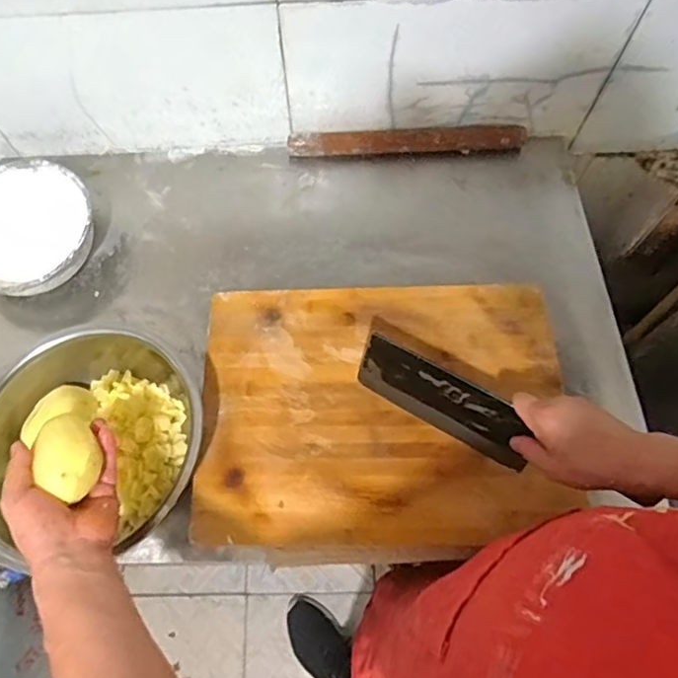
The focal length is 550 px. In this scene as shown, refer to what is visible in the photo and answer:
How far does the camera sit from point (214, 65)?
0.69 m

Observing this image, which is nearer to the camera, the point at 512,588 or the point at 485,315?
the point at 512,588

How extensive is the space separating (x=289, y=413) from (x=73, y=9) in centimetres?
55.6

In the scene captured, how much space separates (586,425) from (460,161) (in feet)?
1.47

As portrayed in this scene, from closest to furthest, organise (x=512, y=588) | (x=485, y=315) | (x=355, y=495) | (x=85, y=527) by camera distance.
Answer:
(x=512, y=588) → (x=85, y=527) → (x=355, y=495) → (x=485, y=315)

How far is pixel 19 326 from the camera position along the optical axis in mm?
762

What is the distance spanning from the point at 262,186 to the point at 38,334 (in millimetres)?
384

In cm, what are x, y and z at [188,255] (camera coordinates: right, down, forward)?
(-21.9, -12.3, 78.2)

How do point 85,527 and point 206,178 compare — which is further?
point 206,178

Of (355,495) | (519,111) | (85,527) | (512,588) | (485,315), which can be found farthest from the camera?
(519,111)

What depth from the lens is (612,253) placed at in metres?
1.17

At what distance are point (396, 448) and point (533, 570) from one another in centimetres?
25.3

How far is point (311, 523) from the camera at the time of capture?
629mm

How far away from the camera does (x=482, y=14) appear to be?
0.62 m

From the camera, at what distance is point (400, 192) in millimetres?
801

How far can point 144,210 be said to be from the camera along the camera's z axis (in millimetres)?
799

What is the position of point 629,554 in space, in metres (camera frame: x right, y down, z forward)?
(0.181, 0.133, 0.370)

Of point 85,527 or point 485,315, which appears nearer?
point 85,527

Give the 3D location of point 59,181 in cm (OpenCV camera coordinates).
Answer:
(-39.3, -22.2, 73.6)

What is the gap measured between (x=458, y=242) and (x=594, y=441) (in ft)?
1.17

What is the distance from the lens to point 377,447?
2.164 feet

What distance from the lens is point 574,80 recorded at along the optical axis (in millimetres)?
736

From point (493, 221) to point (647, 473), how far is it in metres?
0.41
